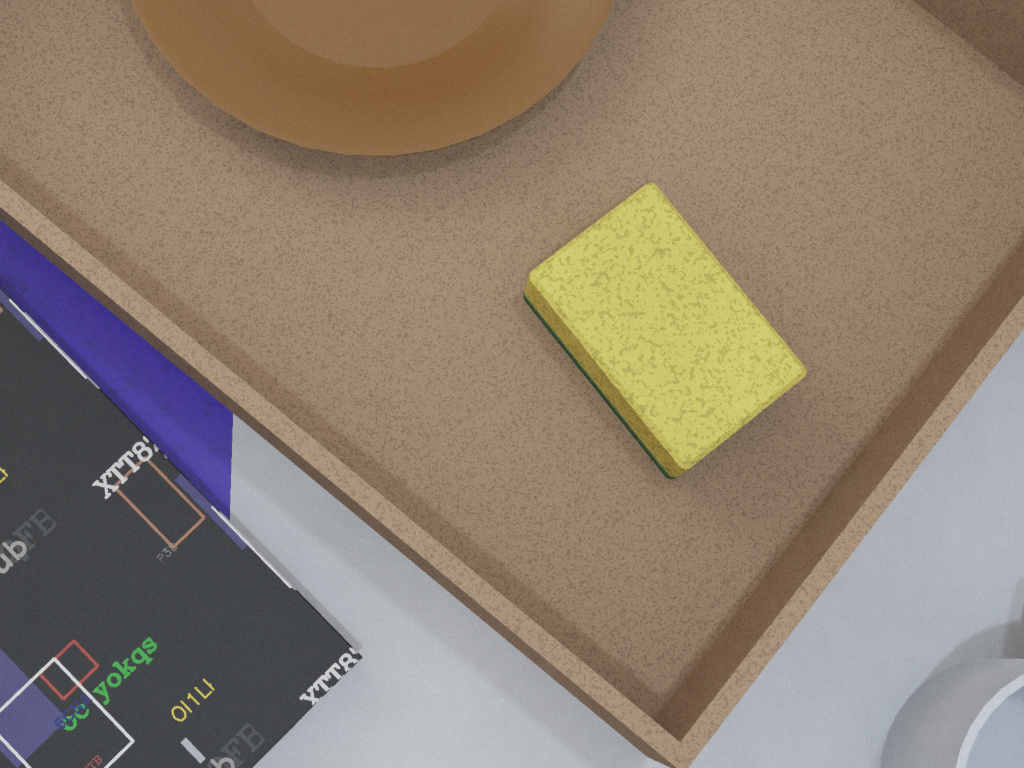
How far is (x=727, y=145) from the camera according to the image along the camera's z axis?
0.583 metres

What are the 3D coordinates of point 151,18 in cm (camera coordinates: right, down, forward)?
(-13.1, -13.3, 55.4)

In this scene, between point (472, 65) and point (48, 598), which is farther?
point (472, 65)

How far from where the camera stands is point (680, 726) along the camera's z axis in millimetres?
491

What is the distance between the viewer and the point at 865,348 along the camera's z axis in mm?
573

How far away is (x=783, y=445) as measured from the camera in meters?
0.565

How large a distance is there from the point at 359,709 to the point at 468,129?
21.2 centimetres

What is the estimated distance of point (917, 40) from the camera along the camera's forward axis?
596 millimetres

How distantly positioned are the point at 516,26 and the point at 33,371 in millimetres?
219

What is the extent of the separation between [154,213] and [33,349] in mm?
69

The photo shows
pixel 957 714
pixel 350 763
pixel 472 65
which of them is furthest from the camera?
pixel 472 65

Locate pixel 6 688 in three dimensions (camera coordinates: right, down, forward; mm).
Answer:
(-171, 103, 514)

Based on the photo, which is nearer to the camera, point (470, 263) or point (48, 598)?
point (48, 598)

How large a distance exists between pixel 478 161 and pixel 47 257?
162mm

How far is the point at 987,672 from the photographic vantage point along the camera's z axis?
0.514 m

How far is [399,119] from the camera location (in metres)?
0.560

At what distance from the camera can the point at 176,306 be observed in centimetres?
55.9

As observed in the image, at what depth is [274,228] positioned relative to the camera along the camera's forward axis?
1.860 ft

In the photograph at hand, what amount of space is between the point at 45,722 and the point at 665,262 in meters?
0.265

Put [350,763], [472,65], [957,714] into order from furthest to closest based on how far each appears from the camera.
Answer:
[472,65], [350,763], [957,714]

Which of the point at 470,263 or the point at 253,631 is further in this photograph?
the point at 470,263

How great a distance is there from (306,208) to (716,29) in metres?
0.174

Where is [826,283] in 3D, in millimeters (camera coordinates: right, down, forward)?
(119, -38, 576)
